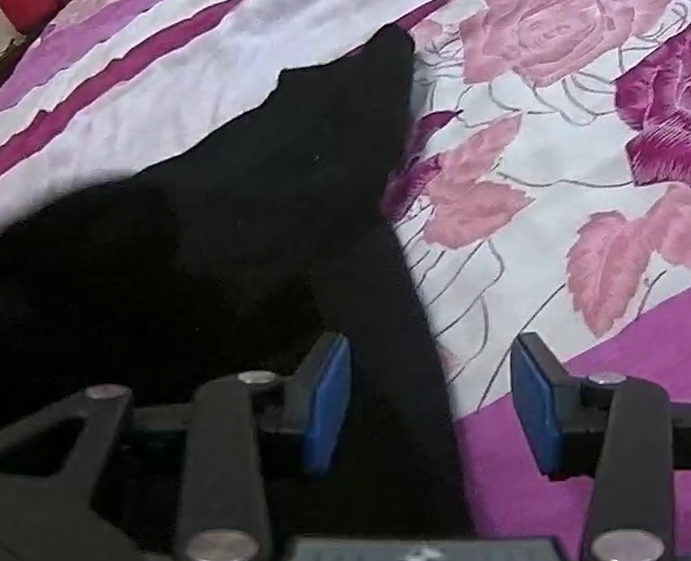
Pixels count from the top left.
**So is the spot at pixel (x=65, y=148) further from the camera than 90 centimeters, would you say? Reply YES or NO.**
NO

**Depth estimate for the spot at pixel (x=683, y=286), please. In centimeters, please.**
Close to 17.6 centimeters.

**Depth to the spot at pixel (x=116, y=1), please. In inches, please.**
Around 55.9 inches.

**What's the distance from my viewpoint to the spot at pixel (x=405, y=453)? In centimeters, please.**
I'd estimate 17.3 centimeters.

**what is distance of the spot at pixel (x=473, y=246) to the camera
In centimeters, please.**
It's about 23.5 centimeters away.

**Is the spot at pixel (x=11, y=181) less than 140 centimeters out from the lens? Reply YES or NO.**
YES

